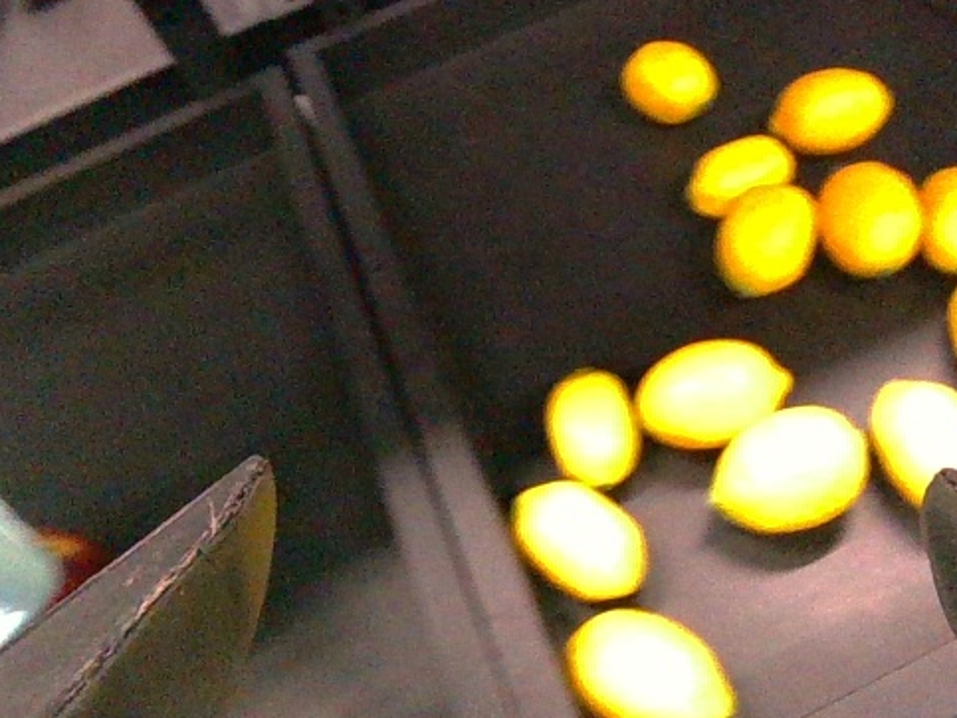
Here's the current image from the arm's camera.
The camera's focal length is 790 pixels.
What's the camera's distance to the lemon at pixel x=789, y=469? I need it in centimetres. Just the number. 42.3
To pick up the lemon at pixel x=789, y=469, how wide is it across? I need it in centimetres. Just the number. 6.3
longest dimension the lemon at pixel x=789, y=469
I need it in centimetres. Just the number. 9.0
